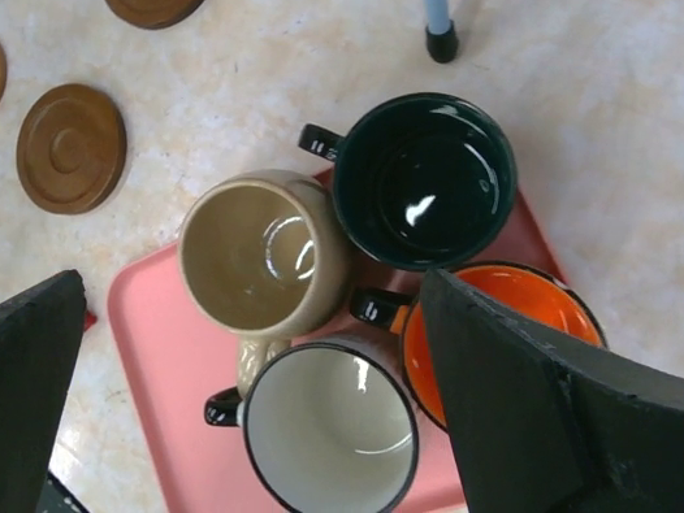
If someone wants to set a spoon beside the dark green cup seen at (425, 161) on the same side as the gripper, which side, left or right, in the camera's view should they use?
Options: left | right
=> left
Which side of the orange cup seen at (516, 285), right or left from the camera's view, is nearer to the white black-rimmed cup seen at (325, 416) for a hand to reach in?
Options: left | right
=> left
Hauling the orange cup seen at (516, 285) over to the white black-rimmed cup seen at (325, 416), which side of the orange cup seen at (516, 285) is the leading side, right or left?
Options: right | left
=> left
If you tore the picture into two strips with a vertical tear separating the beige cup seen at (264, 250) from the dark green cup seen at (425, 161), which strip would the dark green cup seen at (425, 161) be on, the right or left strip?
Options: left | right
=> right
